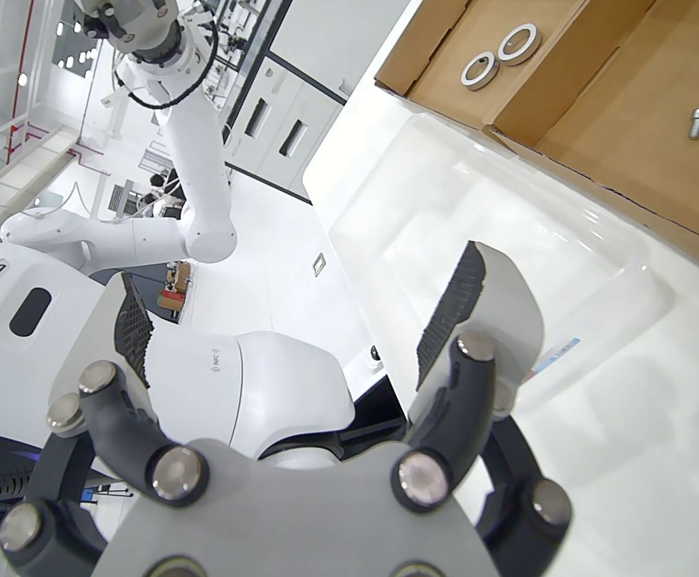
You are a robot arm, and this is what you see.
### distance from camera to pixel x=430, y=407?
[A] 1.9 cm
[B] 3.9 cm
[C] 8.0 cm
C

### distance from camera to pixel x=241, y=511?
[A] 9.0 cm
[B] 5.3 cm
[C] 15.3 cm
B

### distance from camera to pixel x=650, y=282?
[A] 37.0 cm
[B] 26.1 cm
B

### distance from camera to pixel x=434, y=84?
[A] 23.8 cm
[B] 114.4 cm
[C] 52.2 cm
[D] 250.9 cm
C

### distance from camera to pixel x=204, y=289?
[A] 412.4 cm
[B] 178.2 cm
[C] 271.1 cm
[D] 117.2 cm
A

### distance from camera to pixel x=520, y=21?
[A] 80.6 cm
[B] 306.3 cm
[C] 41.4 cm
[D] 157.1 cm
C

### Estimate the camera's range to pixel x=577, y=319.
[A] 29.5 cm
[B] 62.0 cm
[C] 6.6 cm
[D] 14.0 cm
A

